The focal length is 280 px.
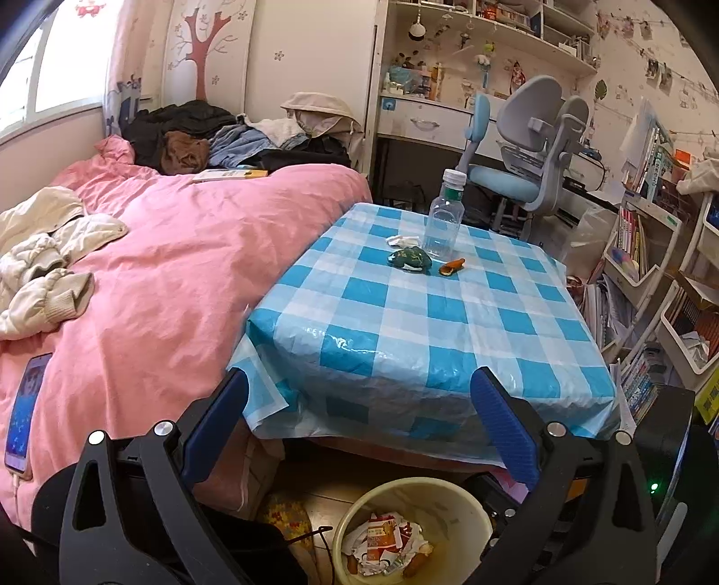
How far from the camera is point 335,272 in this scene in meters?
0.399

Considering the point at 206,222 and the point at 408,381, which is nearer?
the point at 408,381

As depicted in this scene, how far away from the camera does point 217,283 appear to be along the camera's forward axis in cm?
30.2

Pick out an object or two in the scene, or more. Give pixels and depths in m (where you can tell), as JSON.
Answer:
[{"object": "white tissue", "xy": [402, 239], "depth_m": 0.496}, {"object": "green crumpled wrapper", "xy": [410, 259], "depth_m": 0.426}, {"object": "orange scrap", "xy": [452, 266], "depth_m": 0.443}, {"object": "blue-grey chair", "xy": [525, 148], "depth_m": 0.726}, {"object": "pink duvet", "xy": [180, 270], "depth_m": 0.311}, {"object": "crumpled red-and-white wrapper", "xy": [382, 535]}]

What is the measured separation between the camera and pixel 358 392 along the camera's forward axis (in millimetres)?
293

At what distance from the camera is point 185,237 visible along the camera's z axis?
0.361 metres

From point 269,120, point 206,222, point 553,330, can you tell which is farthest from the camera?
point 269,120

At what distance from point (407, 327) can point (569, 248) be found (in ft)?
3.080

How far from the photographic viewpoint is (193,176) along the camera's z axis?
0.714 metres

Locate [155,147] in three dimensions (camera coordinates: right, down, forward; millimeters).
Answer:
(-864, -619, 826)

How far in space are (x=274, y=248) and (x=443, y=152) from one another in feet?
5.128

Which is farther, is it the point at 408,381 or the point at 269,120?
the point at 269,120

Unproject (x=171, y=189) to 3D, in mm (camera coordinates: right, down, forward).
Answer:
(-495, -274, 579)

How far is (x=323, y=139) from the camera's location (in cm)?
99.8

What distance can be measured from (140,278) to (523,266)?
66.9cm

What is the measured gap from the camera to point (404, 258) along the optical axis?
42.7 centimetres

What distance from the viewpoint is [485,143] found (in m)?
1.041

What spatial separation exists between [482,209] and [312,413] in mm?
1636
